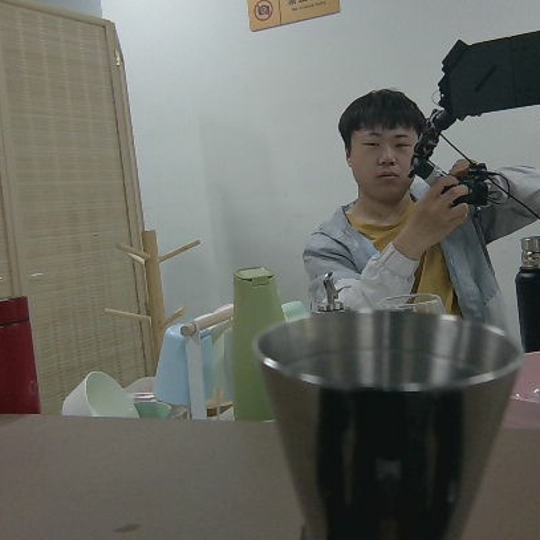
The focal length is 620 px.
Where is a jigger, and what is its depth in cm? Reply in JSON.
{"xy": [374, 433], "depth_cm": 18.8}
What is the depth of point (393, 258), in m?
1.26
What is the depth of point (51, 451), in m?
0.54
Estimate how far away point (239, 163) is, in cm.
266.9
